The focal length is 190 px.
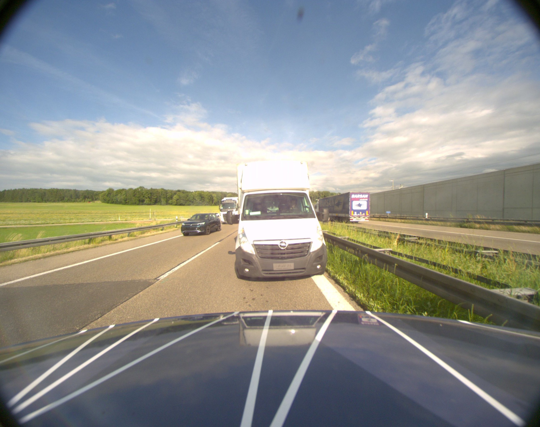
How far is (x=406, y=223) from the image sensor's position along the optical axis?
24.6 m

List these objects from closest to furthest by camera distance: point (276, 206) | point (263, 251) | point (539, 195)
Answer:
point (263, 251)
point (276, 206)
point (539, 195)

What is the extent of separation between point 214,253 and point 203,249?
1.02 metres

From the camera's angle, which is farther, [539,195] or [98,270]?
[539,195]

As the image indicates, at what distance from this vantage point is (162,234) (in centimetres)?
1638

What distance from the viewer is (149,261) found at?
705cm

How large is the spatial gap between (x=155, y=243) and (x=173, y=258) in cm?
528

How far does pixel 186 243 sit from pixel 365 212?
60.5 feet

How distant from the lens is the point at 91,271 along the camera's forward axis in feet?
19.6

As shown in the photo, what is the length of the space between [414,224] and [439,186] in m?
8.92

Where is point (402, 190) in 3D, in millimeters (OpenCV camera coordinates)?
(24166, -4518, 34815)

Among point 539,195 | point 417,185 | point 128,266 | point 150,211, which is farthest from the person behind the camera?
point 150,211

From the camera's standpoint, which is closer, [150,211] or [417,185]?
[417,185]

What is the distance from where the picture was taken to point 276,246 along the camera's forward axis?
12.0ft

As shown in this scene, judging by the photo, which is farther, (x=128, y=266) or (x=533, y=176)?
(x=533, y=176)

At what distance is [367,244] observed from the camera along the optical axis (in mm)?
6519

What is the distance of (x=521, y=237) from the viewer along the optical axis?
11462 mm

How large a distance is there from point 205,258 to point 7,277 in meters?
5.59

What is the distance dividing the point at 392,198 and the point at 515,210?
62.4 feet

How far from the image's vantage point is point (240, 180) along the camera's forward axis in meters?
5.14

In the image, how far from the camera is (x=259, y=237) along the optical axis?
399cm

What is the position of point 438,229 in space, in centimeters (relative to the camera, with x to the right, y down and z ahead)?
(1463, 124, 1656)

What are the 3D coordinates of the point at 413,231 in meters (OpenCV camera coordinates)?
(11.58, 1.28, 15.47)
